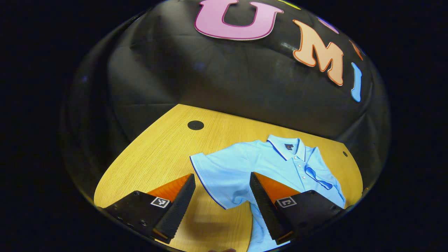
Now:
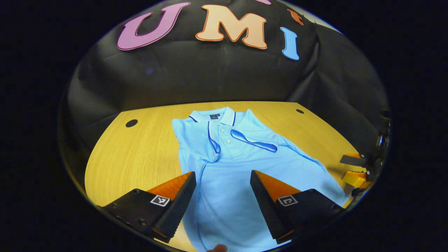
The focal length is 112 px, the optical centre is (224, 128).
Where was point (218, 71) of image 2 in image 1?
[300, 97]
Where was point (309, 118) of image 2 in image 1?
[350, 162]
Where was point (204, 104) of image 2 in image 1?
[274, 127]
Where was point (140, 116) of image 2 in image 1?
[207, 119]
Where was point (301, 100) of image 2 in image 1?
[346, 142]
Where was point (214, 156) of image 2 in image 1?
hidden
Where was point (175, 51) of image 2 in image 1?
[268, 60]
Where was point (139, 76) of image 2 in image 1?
[217, 72]
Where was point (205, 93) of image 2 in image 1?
[281, 115]
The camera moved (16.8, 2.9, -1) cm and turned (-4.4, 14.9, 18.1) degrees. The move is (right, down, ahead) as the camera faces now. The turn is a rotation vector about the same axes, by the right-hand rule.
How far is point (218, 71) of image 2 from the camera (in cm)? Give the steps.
In image 1: (300, 97)
Lens distortion: too large to triangulate
Estimated depth ≈ 41.2 cm
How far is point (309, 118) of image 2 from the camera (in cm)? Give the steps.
In image 1: (350, 162)
Lens distortion: too large to triangulate
Estimated depth ≈ 45.6 cm
